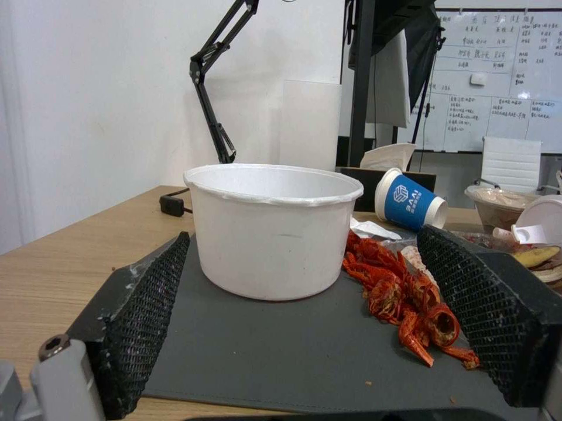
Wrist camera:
The white bowl at 271,228 is at a depth of 11 inches.
Along the camera's viewing axis, point 317,62 is 27 inches out.
Point 289,44 and the white bowl at 271,228 sit about 21 inches from each other.
From the lens, point 487,69 is about 89 inches away.
distance from point 338,239 to point 317,62 is roughly 19 inches
